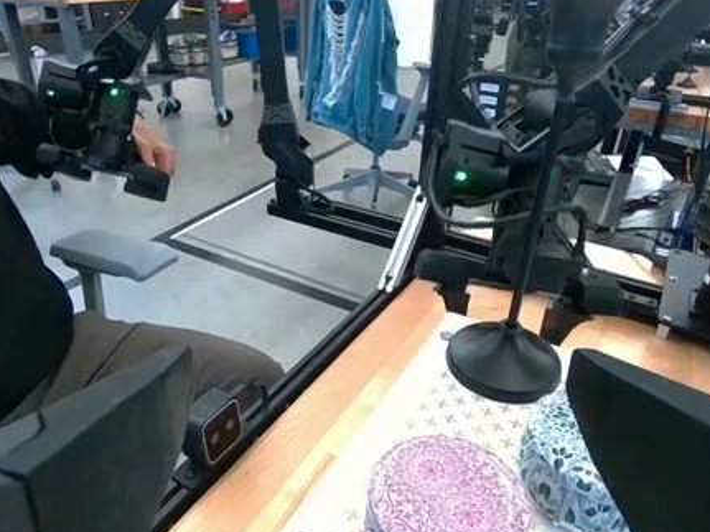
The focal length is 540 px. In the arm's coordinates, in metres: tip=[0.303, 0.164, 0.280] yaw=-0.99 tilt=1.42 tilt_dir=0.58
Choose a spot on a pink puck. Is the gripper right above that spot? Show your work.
Pink puck: pixel (447, 506)
Spot straight below the gripper: below the image
Offset right in the image: about 0.030 m
Offset up in the image: about 0.045 m
Image right, in the arm's axes = (cos(yaw), sin(yaw)) = (cos(-0.99), sin(-0.99)) = (0.549, -0.836)
Image up, in the arm's axes = (-sin(yaw), cos(yaw)) = (0.836, 0.549)
Move = offset right * image right + offset up * image up = 0.030 * (0.549, -0.836) + 0.045 * (0.836, 0.549) = (0.054, 0.000) m
New position = tip + move = (0.303, 0.164) + (0.054, 0.000) = (0.357, 0.164) m
Distance to move = sqrt(0.054^2 + 0.000^2) = 0.054 m
Lined up (within 0.02 m)? 0.054 >= 0.02, so no
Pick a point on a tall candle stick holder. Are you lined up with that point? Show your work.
Tall candle stick holder: pixel (506, 364)
Spot straight below the gripper: below the image
Offset right in the image: about 0.087 m
Offset up in the image: about 0.156 m
Image right, in the arm's axes = (cos(yaw), sin(yaw)) = (cos(-0.99), sin(-0.99)) = (0.549, -0.836)
Image up, in the arm's axes = (-sin(yaw), cos(yaw)) = (0.836, 0.549)
Move = offset right * image right + offset up * image up = 0.087 * (0.549, -0.836) + 0.156 * (0.836, 0.549) = (0.178, 0.013) m
New position = tip + move = (0.303, 0.164) + (0.178, 0.013) = (0.481, 0.177) m
Distance to move = sqrt(0.178^2 + 0.013^2) = 0.178 m
Lined up (within 0.02 m)? 0.178 >= 0.02, so no
